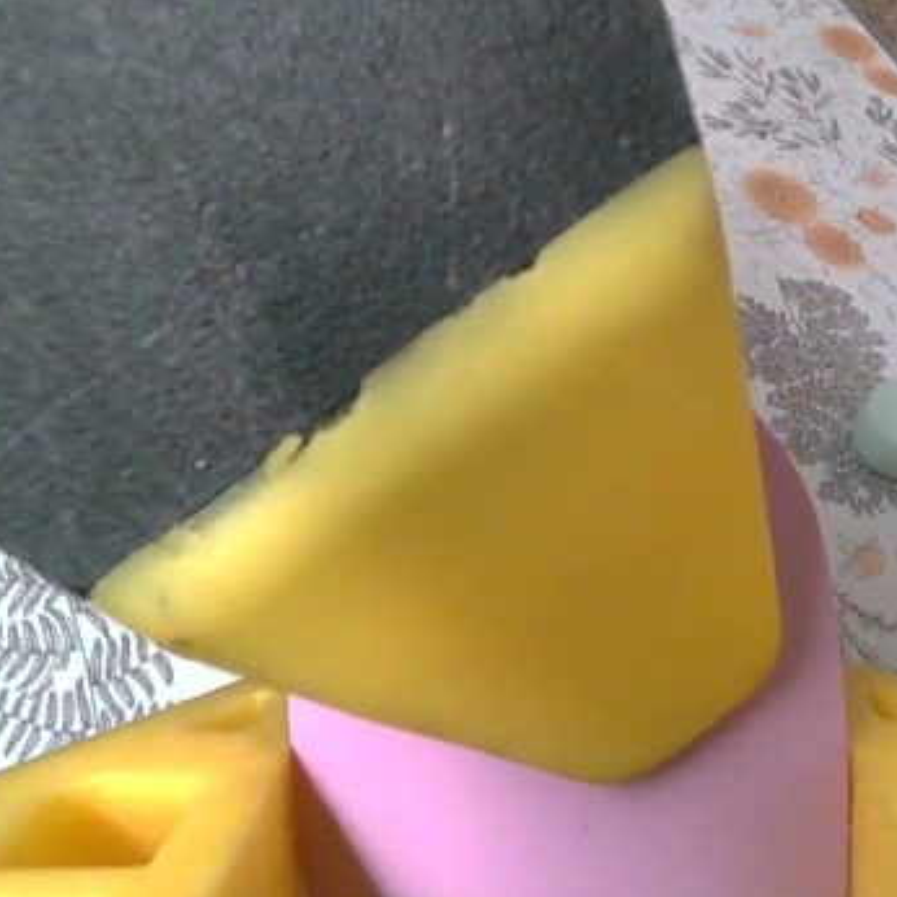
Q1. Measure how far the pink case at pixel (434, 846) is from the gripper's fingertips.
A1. approx 2.7 cm

